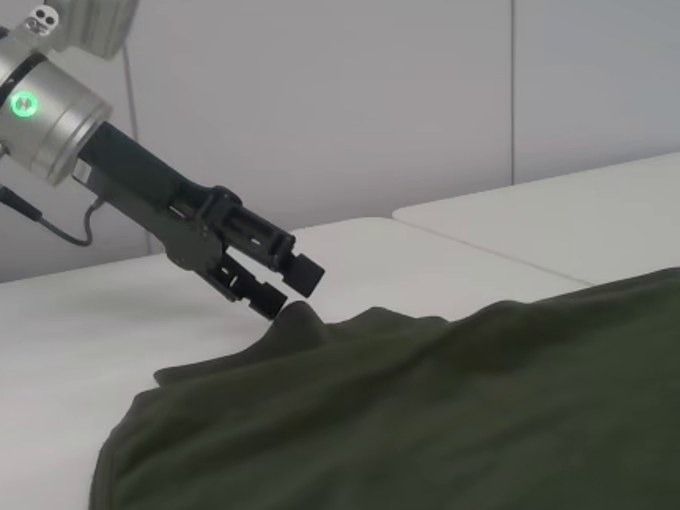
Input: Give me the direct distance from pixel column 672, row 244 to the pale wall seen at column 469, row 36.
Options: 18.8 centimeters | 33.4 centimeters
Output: 33.4 centimeters
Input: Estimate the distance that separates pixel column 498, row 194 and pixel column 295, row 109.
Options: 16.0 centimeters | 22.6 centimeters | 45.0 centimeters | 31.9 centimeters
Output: 22.6 centimeters
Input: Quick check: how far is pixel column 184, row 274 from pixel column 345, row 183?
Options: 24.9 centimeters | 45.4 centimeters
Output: 24.9 centimeters
